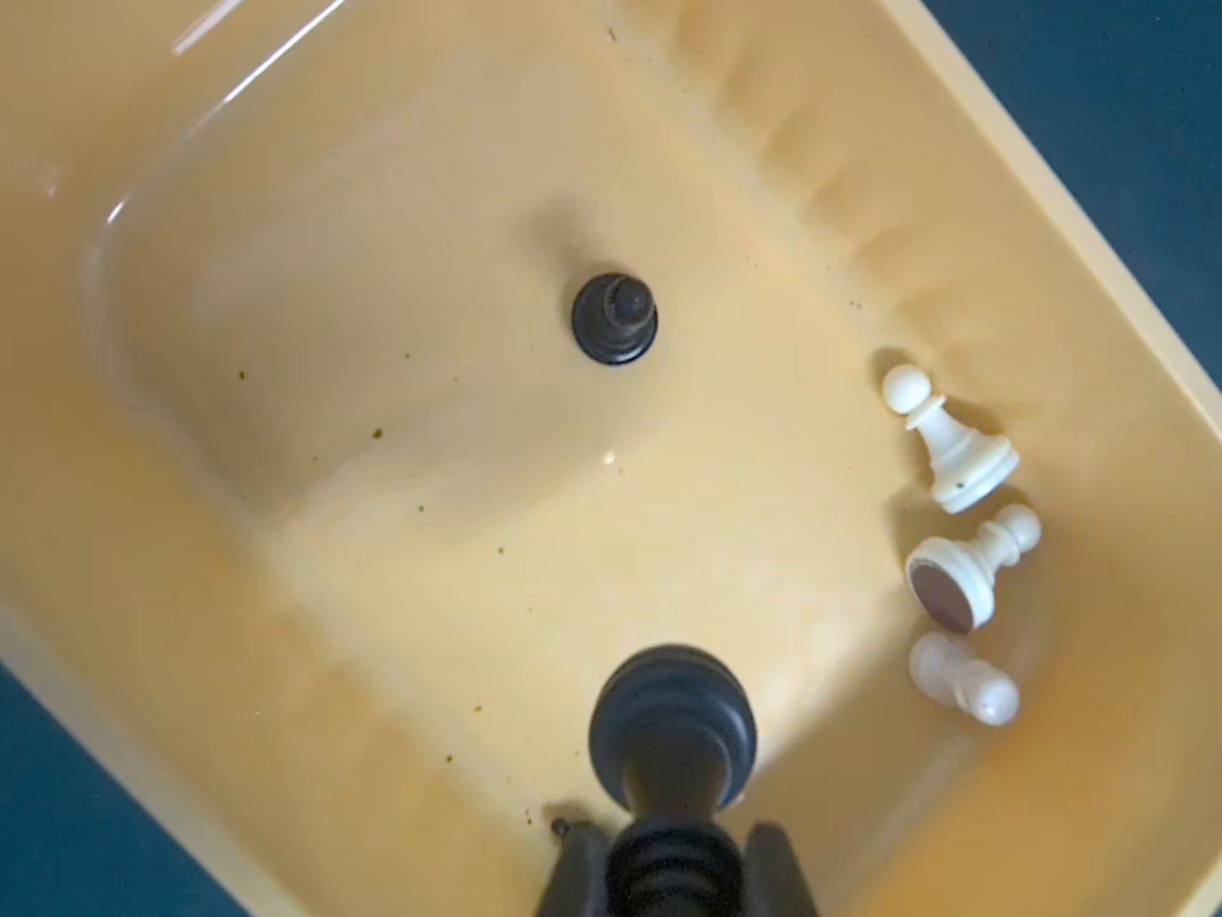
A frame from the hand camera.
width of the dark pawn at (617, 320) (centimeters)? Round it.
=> 2 centimeters
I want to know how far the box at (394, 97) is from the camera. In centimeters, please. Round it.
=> 18 centimeters
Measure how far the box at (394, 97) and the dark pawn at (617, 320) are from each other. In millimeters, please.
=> 66 millimeters
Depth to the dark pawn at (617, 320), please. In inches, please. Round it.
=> 7 inches
